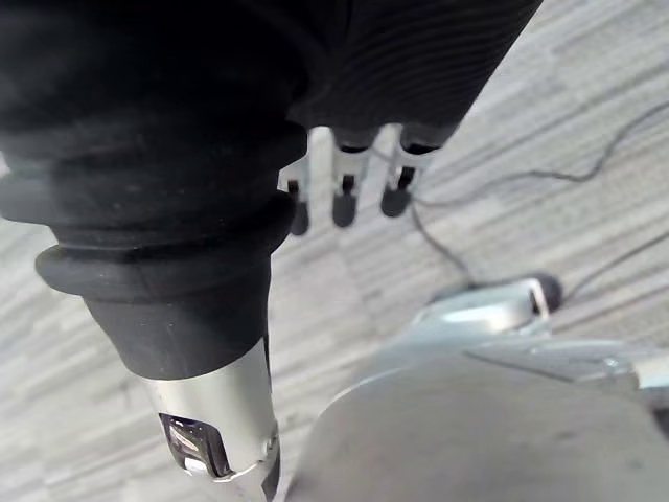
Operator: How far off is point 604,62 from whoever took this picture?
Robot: Roughly 492 mm from the viewpoint.
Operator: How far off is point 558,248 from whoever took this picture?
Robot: Roughly 480 mm from the viewpoint.
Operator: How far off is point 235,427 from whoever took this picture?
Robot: Roughly 75 mm from the viewpoint.
